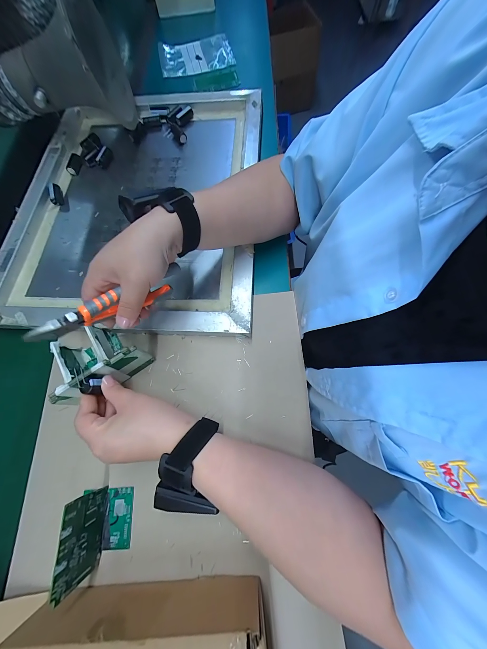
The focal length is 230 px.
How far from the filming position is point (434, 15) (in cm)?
15.6

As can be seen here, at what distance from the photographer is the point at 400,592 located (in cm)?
17.0

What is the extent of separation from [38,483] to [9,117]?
61.1 centimetres

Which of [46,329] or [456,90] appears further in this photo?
[46,329]

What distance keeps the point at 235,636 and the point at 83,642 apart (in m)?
0.122

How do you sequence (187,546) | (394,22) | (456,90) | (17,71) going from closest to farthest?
1. (456,90)
2. (187,546)
3. (17,71)
4. (394,22)

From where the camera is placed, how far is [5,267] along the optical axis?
0.366 meters

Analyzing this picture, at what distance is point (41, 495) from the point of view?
1.049 feet

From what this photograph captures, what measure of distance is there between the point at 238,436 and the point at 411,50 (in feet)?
1.232

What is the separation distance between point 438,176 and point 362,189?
7.4cm

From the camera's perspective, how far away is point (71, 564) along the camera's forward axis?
0.706 ft

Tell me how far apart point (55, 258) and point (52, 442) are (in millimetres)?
301

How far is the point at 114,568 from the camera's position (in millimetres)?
249

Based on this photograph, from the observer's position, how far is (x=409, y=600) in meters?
0.163

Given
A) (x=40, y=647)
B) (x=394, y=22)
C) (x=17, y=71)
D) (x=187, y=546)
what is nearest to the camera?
(x=40, y=647)

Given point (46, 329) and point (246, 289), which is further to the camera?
point (246, 289)

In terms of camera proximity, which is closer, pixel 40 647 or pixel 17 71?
pixel 40 647

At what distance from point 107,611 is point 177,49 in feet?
3.263

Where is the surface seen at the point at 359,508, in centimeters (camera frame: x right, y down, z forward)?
(11.0, 17.3, 21.6)

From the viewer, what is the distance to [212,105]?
47.9cm

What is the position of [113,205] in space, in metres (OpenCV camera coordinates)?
(-0.242, -0.221, 0.426)

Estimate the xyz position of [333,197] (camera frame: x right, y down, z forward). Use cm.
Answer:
(9.6, -13.6, 24.4)

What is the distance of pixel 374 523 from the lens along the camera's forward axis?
20.7 cm
